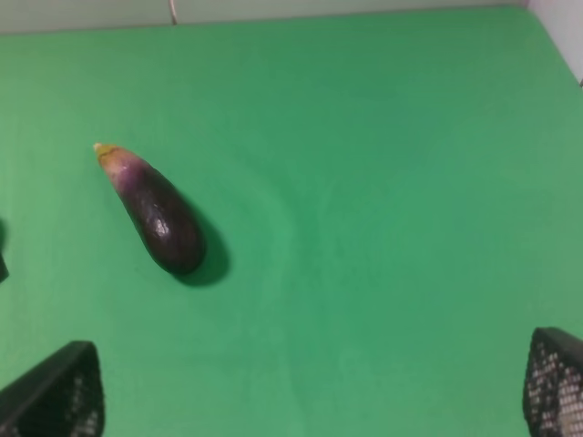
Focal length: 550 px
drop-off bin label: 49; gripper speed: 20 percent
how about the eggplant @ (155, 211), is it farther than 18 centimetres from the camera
Yes.
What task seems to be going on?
The gripper seems to be getting ready to pick up the eggplant, though it isn't holding it yet.
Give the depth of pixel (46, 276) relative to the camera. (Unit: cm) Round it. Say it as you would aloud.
Forty-three centimetres.
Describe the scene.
A dark purple eggplant lies on a plain green surface, left of centre. Dark, blurry gripper fingers show at the lower left and lower right corners. A small part of something dark is cut off at the left edge.
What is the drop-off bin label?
The drop-off bin label is 49.
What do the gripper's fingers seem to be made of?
They look like dark, textured plastic or rubber, though they are blurry.
